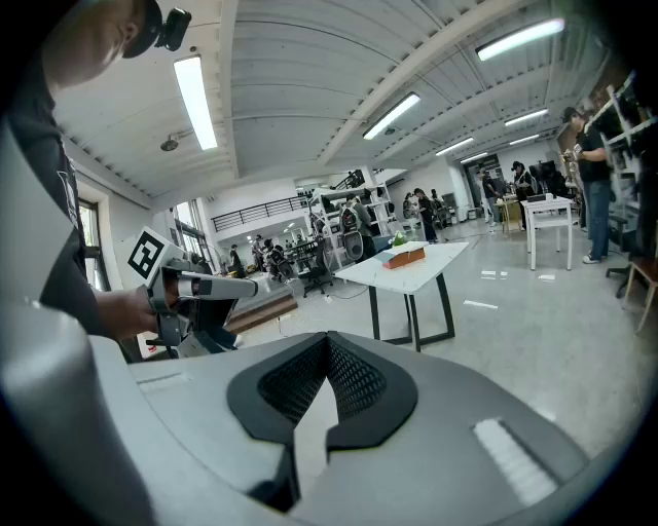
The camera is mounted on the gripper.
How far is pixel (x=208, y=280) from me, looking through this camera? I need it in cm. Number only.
17.7

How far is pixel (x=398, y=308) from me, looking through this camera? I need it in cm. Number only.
168.5

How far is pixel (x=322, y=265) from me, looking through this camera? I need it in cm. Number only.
315.0

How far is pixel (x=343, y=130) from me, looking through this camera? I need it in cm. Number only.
237.1

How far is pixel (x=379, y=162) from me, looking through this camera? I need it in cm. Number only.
431.3

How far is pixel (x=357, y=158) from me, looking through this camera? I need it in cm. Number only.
393.5

